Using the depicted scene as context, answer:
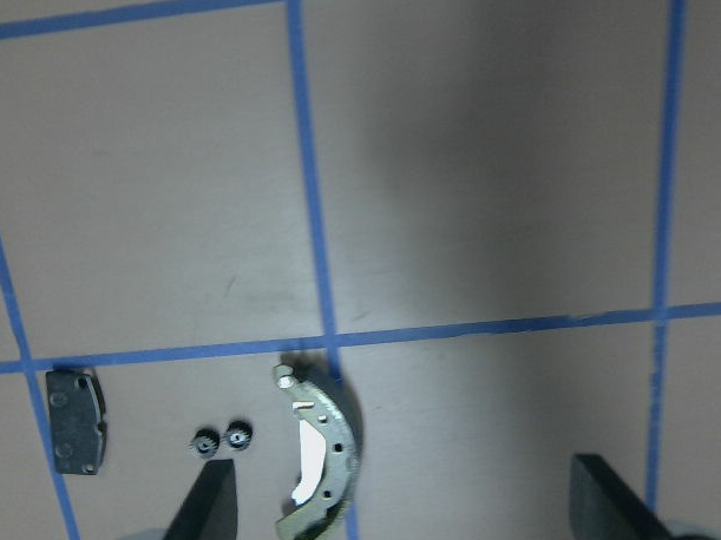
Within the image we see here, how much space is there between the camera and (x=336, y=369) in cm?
41.9

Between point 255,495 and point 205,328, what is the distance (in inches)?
5.92

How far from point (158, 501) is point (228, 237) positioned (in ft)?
0.78

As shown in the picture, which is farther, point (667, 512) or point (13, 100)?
point (667, 512)

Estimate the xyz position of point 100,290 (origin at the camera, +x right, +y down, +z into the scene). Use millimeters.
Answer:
(-196, 16, 411)

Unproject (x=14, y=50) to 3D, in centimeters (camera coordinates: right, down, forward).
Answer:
(-23.5, -14.9, 36.9)

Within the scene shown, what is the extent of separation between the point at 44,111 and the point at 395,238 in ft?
0.85

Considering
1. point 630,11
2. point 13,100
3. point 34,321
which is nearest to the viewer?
point 630,11

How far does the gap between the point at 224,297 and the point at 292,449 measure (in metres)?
0.14

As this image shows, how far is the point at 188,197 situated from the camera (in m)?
0.39

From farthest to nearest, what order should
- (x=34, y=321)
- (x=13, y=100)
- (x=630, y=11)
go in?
(x=34, y=321)
(x=13, y=100)
(x=630, y=11)

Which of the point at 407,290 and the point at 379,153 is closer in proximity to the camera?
the point at 379,153

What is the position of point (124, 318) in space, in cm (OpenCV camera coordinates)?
(-18.0, 3.7, 41.6)

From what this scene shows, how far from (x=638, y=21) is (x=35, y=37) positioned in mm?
396

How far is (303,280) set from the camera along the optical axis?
1.319 ft

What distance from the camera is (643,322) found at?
15.70 inches

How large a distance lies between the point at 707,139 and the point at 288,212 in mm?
287

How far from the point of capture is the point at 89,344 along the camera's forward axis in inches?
16.67

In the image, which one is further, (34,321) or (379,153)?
(34,321)

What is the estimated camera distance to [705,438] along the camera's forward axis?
42.1 cm

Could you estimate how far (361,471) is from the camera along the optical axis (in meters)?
0.44

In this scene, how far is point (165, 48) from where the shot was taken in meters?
0.36

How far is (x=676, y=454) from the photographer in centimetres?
42.5
